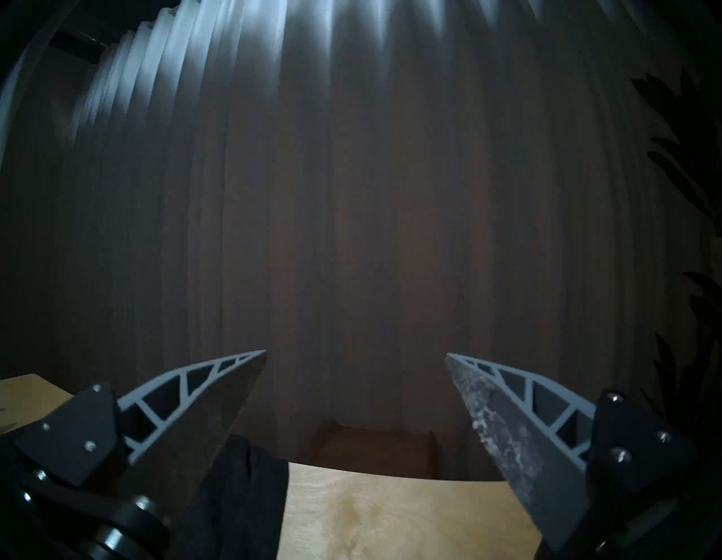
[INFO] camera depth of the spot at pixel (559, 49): 73.7 centimeters
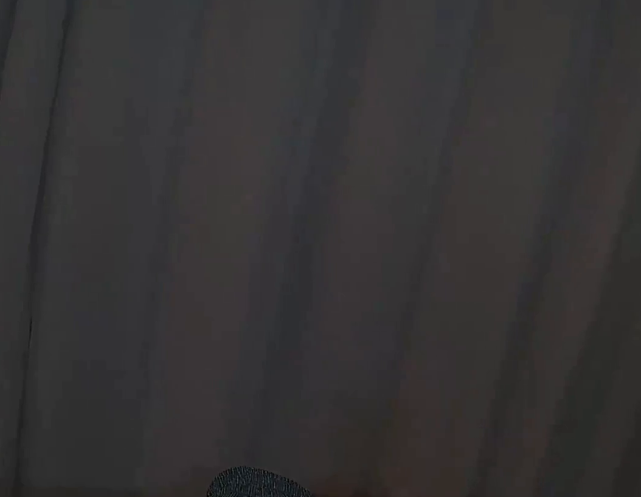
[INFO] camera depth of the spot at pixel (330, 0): 102.7 centimeters
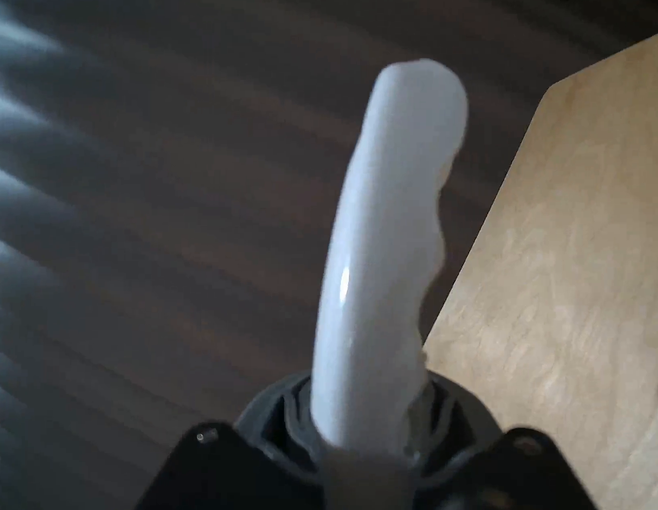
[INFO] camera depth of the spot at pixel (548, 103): 32.9 centimeters
